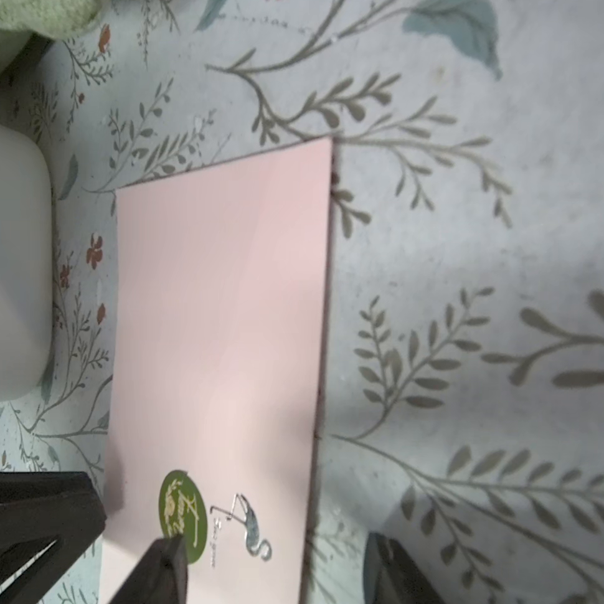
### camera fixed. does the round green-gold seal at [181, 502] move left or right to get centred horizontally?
Right

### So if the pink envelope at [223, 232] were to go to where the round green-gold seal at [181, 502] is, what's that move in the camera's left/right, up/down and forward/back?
Left by 17 mm; down by 88 mm; forward by 13 mm

